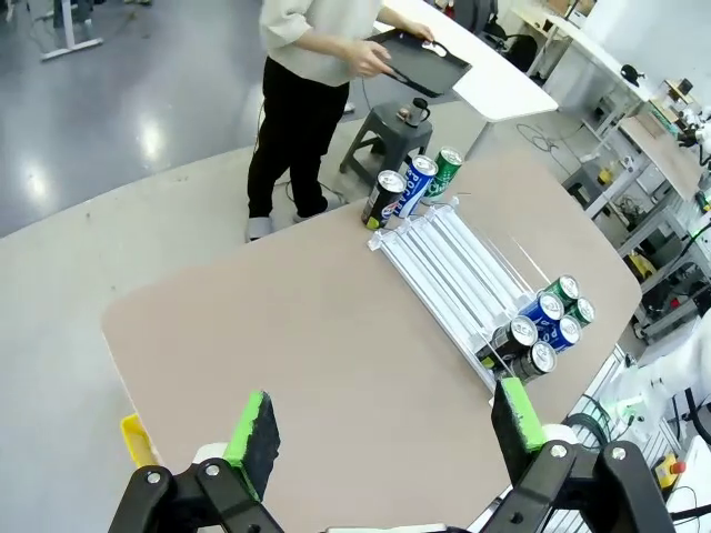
Query: How far into the scene is the spot at (x=546, y=67), counting from the camera? No need to be exact.
Result: 11 feet
Query: what depth is the spot at (x=678, y=271) at
No need to be exact.
Result: 7 feet
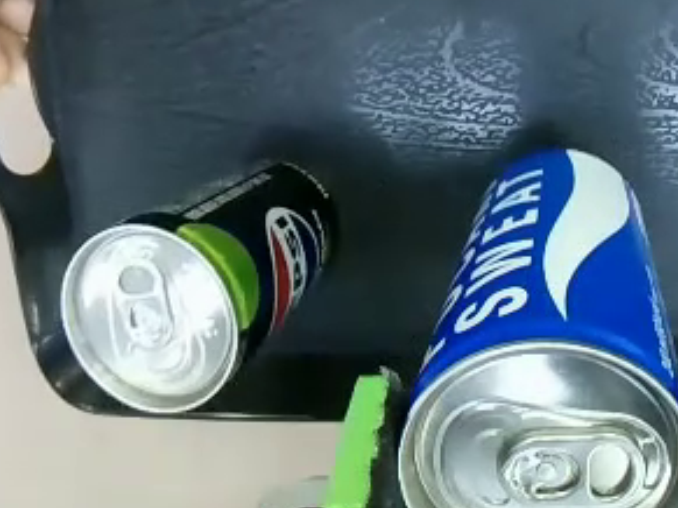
Query: How far into the scene is the spot at (x=54, y=10), counting from the camera? No need to be exact.
Result: 1 foot
Query: what depth is the spot at (x=576, y=8) at
No need to be exact.
Result: 1 foot
